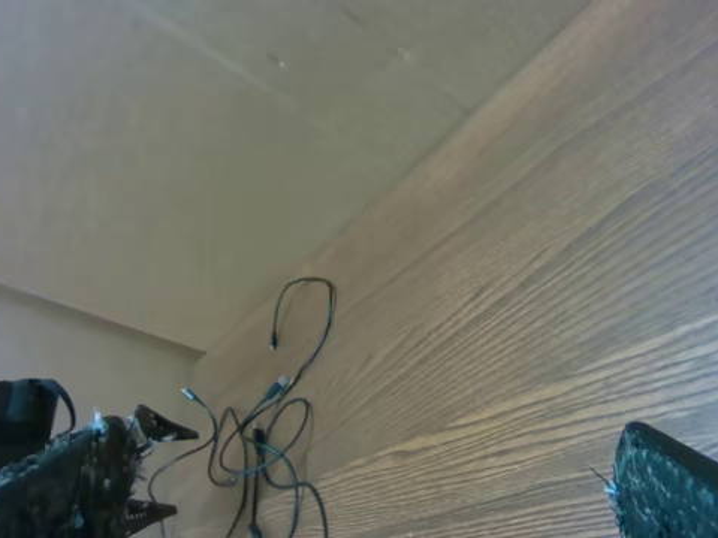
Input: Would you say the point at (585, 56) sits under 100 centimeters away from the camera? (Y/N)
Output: Y.
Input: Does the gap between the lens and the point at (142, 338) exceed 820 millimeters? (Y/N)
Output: Y.
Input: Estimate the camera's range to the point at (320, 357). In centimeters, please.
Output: Seen from the camera, the point at (320, 357) lies at a depth of 69.8 centimeters.
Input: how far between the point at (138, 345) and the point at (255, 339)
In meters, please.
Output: Measured point to point, the point at (138, 345) and the point at (255, 339) are 0.356 meters apart.
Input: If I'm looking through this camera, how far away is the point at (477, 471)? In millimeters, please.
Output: The point at (477, 471) is at a depth of 407 millimeters.
